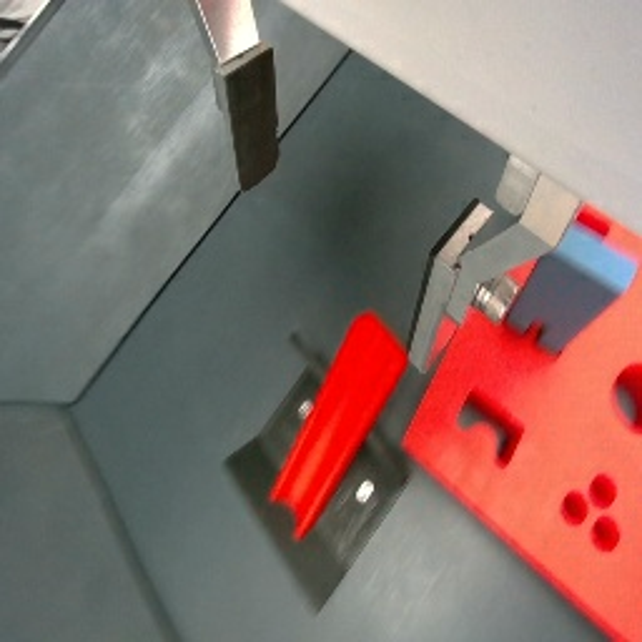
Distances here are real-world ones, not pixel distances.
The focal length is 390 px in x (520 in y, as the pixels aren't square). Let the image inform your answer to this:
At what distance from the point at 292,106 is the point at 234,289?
0.168m

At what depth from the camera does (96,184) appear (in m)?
0.394

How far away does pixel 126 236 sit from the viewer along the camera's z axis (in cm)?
41.0

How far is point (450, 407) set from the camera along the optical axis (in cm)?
29.4

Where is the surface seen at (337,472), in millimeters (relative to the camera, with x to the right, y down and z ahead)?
(17, 85, 290)

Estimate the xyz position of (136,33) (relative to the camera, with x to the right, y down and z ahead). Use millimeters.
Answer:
(-174, -212, 381)

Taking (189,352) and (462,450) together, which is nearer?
(462,450)

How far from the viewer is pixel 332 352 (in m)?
0.377

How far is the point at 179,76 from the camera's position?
398 millimetres

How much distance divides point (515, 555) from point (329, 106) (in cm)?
37.4

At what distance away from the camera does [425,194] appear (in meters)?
0.390

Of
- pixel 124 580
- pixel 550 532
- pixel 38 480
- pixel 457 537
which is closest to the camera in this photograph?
pixel 550 532

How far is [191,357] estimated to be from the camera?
1.346 ft

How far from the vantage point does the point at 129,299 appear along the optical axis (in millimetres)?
422

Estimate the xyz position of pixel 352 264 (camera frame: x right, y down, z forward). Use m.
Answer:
(0.038, -0.042, 0.392)

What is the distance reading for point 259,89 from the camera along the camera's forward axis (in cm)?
13.3

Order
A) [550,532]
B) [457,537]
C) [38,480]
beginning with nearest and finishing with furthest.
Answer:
[550,532] < [457,537] < [38,480]

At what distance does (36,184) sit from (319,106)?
29.7cm

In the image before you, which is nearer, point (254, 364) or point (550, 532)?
point (550, 532)

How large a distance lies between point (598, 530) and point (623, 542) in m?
0.023

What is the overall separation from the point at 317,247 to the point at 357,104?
134 millimetres

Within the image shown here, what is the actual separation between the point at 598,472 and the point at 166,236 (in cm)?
41.2

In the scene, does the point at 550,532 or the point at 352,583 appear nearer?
the point at 550,532
